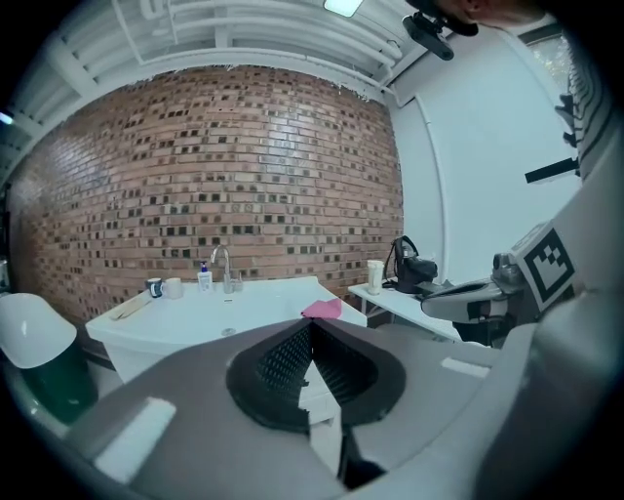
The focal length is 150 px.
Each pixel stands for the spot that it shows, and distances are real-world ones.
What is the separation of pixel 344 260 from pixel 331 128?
0.97m

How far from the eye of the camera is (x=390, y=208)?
1130mm

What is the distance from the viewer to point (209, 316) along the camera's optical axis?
465 millimetres

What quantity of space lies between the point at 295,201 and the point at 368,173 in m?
0.64

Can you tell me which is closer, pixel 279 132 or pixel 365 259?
pixel 279 132

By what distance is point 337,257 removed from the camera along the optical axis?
97.9 centimetres

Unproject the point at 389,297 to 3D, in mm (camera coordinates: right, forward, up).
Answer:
(428, 728, -271)

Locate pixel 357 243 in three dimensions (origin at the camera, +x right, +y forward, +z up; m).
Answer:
(0.330, 1.028, 0.031)

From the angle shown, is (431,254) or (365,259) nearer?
(431,254)

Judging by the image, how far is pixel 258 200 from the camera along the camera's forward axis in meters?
0.78

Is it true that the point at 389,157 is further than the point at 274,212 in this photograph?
Yes

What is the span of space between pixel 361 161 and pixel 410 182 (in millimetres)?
504

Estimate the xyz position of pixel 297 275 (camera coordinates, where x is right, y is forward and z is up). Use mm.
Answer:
(-83, 891, -172)

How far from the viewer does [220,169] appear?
0.69 metres

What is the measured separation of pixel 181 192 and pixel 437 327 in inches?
52.78

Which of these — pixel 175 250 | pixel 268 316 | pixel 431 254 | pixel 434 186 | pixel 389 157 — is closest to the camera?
pixel 268 316

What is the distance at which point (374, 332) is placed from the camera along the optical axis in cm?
7.7

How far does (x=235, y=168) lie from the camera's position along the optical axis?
71.9cm

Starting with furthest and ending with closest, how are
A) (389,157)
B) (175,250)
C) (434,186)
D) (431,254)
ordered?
1. (389,157)
2. (434,186)
3. (431,254)
4. (175,250)

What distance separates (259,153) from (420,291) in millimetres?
1169

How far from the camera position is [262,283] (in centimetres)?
80.1

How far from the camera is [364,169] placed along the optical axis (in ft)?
3.33

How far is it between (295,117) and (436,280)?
61.56 inches
